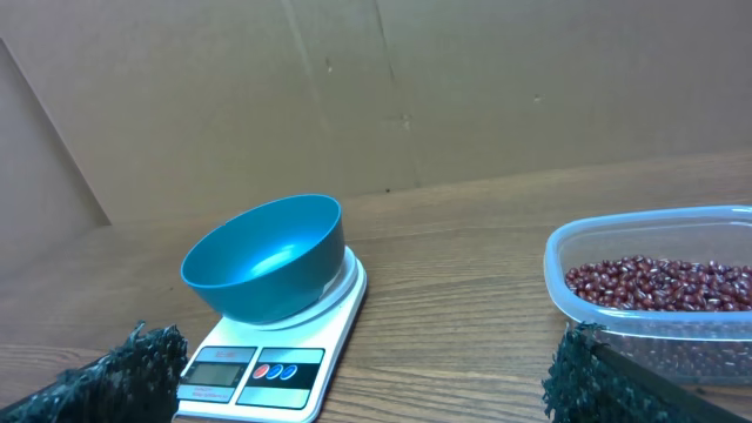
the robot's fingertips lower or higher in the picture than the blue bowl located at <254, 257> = lower
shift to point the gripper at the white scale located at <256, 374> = left by 0.103 meters, down by 0.199 meters
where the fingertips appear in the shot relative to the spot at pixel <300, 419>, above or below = above
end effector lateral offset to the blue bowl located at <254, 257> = left by 0.144 meters
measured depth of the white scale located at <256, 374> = 0.334 meters
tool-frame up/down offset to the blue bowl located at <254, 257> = down by 0.171 meters
